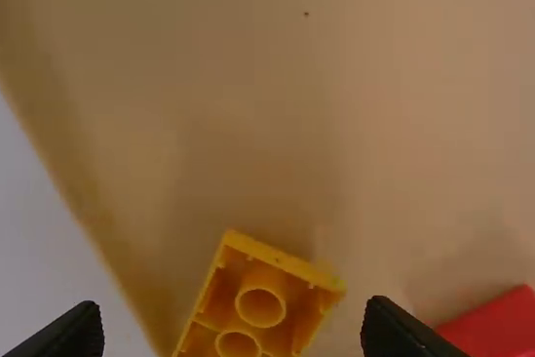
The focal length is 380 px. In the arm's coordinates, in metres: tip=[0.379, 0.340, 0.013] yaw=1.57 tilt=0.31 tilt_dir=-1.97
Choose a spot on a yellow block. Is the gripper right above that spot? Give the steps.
Yellow block: at (239, 330)
Spot straight below the gripper: (240, 305)
Offset right in the picture ≈ 0.000 m
Offset up in the picture ≈ -0.008 m
Picture right, in the arm's axes = (cos(yaw), sin(yaw)) = (cos(1.57), sin(1.57)) = (0.001, 1.000)
Picture up, in the arm's axes = (-sin(yaw), cos(yaw)) = (-1.000, 0.001)
Move = offset right · picture right + offset up · picture up = 0.000 · (0.001, 1.000) + (-0.008) · (-1.000, 0.001) = (0.008, 0.000) m
Goal = tip + move = (0.379, 0.340) + (0.008, 0.000) = (0.387, 0.340) m
Length of the move = √(0.008² + 0.000²) = 0.008 m
Lined up (within 0.02 m)? 0.008 < 0.02, so yes
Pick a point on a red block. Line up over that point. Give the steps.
Red block: at (500, 335)
Spot straight below the gripper: (240, 305)
Offset right in the picture ≈ 0.067 m
Offset up in the picture ≈ -0.009 m
Picture right, in the arm's axes = (cos(yaw), sin(yaw)) = (cos(1.57), sin(1.57)) = (0.001, 1.000)
Picture up, in the arm's axes = (-sin(yaw), cos(yaw)) = (-1.000, 0.001)
Move = offset right · picture right + offset up · picture up = 0.067 · (0.001, 1.000) + (-0.009) · (-1.000, 0.001) = (0.009, 0.067) m
Goal = tip + move = (0.379, 0.340) + (0.009, 0.067) = (0.388, 0.407) m
Length of the move = √(0.009² + 0.067²) = 0.068 m
Lined up before moving (within 0.02 m)? 0.068 ≥ 0.02, so no
